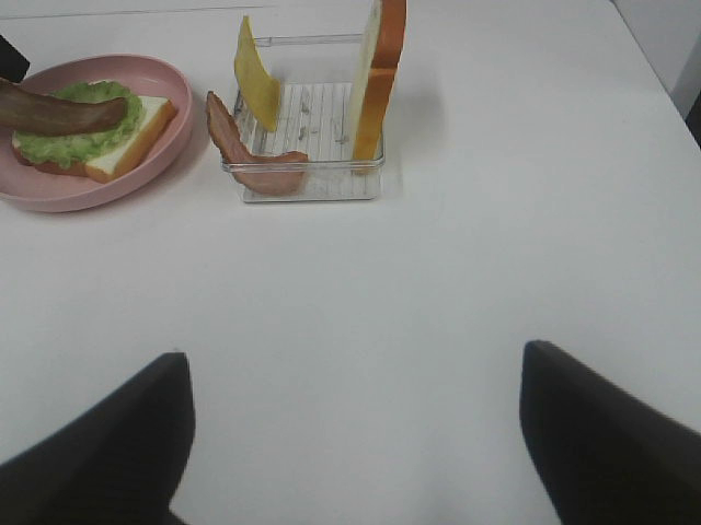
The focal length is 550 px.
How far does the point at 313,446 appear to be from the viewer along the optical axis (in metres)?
0.341

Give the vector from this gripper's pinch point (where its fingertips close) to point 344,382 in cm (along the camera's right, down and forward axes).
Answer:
(-0.4, 6.3, 24.7)

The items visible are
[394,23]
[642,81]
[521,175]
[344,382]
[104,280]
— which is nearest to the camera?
[344,382]

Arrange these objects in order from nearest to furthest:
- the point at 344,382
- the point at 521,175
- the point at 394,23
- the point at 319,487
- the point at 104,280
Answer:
the point at 319,487
the point at 344,382
the point at 394,23
the point at 104,280
the point at 521,175

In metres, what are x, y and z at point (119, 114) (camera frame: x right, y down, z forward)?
(-0.213, -0.119, 0.511)

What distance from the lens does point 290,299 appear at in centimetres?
41.2

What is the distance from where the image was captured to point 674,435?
3.16 inches

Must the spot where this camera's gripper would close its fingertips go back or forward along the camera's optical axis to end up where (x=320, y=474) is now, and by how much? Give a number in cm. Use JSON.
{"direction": "forward", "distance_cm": 21.1}

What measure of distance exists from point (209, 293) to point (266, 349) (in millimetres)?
69

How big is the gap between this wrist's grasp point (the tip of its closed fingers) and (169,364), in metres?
0.039

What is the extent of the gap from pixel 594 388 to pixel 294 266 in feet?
1.141

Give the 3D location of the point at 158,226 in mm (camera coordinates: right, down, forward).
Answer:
(-163, -13, 467)

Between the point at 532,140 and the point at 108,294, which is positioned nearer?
the point at 108,294

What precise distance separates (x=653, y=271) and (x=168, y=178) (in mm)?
410

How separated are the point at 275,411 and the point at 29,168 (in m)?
0.342

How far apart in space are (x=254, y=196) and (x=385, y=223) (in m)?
0.118

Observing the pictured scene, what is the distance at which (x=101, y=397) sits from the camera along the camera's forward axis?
371 mm

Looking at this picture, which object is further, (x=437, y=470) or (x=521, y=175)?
(x=521, y=175)

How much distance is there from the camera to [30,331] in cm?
40.7

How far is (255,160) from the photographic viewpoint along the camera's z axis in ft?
1.558

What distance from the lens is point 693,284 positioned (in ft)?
1.311

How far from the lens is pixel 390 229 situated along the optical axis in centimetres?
45.0

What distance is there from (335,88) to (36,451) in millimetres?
533

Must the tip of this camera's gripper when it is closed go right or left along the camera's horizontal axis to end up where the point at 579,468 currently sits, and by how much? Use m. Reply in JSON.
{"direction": "right", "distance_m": 0.040}

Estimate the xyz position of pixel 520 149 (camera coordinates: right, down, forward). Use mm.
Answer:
(155, -85, 501)

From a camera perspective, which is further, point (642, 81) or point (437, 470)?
point (642, 81)

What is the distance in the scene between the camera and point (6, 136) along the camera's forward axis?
1.745ft
